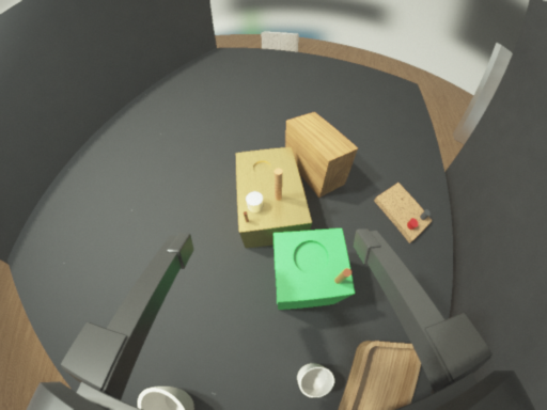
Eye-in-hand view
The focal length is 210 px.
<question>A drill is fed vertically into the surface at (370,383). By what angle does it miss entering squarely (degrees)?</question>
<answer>0</answer>
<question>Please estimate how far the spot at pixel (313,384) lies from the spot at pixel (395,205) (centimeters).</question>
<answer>27.0</answer>
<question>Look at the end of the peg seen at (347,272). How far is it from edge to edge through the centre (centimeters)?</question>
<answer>0.7</answer>
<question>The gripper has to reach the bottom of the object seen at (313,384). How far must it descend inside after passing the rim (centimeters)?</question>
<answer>2.5</answer>
